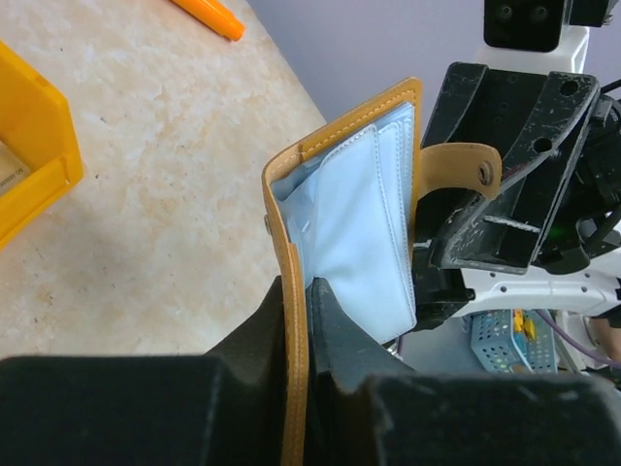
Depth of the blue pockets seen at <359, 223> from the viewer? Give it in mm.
139 mm, roughly.
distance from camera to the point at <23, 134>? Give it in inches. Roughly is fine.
Maybe 11 in.
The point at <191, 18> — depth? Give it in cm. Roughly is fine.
Looks like 52 cm.
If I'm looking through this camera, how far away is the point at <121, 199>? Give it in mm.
The depth is 362 mm.
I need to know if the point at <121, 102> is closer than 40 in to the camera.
Yes
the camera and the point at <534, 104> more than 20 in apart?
No
